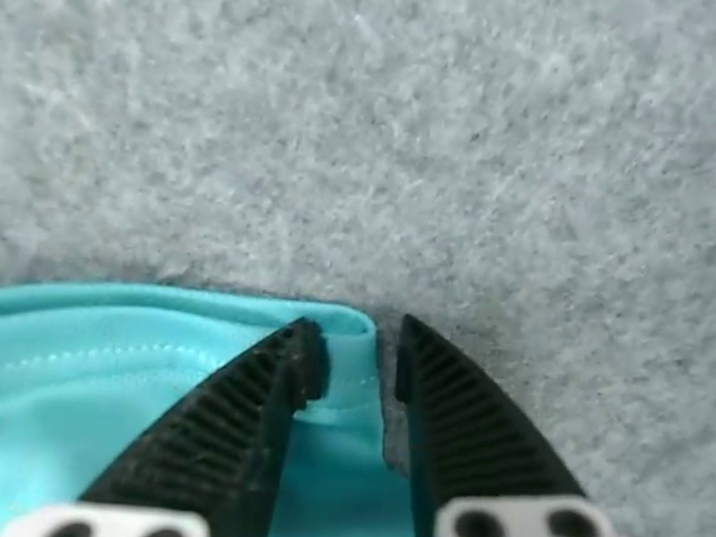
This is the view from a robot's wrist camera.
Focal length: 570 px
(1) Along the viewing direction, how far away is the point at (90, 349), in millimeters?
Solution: 118 mm
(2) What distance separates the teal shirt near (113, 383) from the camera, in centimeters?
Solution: 12.0 cm
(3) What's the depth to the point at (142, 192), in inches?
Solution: 4.3 in
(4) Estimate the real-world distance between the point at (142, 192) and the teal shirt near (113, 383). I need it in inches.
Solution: 1.6 in
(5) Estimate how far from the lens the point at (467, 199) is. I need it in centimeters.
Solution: 11.0 cm
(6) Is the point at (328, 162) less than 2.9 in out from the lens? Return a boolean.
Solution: False
